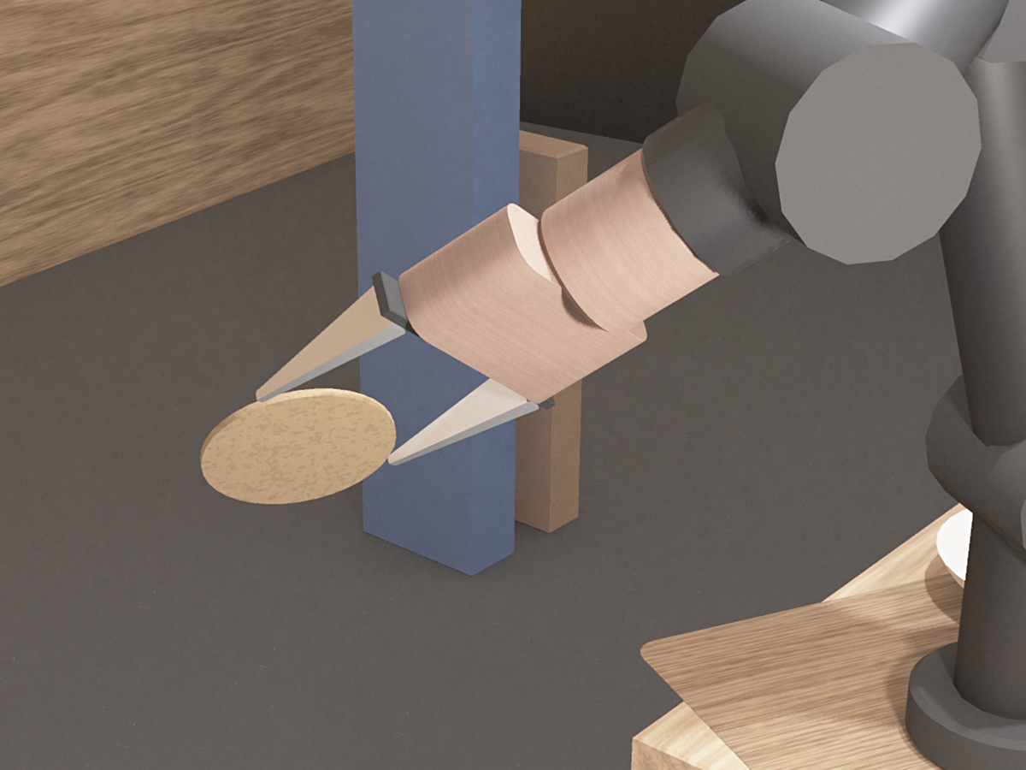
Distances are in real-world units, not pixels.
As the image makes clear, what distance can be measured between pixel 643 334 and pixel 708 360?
2726 mm

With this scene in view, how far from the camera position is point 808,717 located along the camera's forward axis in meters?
1.191

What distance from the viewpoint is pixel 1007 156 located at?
975mm

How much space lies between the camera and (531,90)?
5.105 m

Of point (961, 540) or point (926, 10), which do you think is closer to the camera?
point (926, 10)

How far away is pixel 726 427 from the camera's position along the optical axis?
3346mm

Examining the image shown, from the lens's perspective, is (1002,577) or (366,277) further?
(366,277)

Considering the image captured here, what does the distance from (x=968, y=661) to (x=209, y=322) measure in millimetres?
2789

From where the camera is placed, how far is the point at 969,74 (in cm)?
95.7

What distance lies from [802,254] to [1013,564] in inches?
123.53

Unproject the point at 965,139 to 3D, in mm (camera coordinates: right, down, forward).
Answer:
(188, -102, 802)

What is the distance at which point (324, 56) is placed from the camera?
15.377 ft

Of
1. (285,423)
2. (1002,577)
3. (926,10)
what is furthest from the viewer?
(1002,577)

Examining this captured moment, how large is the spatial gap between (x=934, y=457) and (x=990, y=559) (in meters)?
0.068

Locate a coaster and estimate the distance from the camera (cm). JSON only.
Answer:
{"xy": [297, 446], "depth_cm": 94.9}

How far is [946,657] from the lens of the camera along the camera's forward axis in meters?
1.191

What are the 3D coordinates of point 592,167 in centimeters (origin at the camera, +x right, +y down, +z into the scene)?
(19.7, -53.7, 477.4)

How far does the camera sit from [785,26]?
0.817 meters
